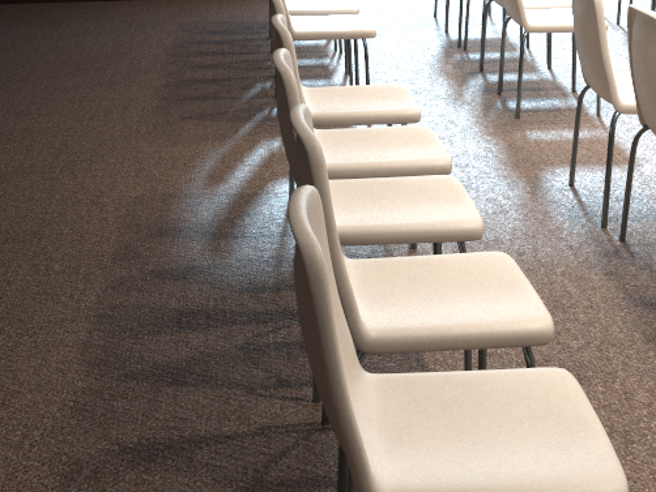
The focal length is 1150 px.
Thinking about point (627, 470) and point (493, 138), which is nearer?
point (627, 470)

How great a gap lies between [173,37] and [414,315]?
227 inches

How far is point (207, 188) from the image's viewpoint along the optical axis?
4.81 m

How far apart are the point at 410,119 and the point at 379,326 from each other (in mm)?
1783

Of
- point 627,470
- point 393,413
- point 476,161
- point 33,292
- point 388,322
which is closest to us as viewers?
point 393,413

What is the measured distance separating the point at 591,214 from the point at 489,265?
5.88 feet

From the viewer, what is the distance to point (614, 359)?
3.31 m

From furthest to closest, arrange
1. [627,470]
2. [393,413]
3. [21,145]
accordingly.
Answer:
[21,145] > [627,470] > [393,413]

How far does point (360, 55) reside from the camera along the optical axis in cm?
724

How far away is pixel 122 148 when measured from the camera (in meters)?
5.39

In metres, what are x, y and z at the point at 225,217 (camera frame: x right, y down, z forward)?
(-0.40, -0.12, 4.48)

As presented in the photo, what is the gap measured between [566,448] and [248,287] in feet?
6.40

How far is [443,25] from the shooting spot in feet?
26.7

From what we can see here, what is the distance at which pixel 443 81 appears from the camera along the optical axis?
6.53 meters

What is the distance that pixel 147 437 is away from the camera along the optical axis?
117 inches

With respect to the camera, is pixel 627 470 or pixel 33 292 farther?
pixel 33 292

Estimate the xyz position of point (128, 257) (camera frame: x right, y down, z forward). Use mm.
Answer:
(-710, 38, 4107)

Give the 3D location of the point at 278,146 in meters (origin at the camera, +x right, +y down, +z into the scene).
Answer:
(-0.23, -0.47, 5.36)

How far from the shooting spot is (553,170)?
16.2ft

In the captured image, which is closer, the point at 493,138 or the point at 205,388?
the point at 205,388

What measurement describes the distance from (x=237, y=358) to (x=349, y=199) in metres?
0.57

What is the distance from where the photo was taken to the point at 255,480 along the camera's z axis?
2778 millimetres

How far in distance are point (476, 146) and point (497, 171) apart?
0.38m
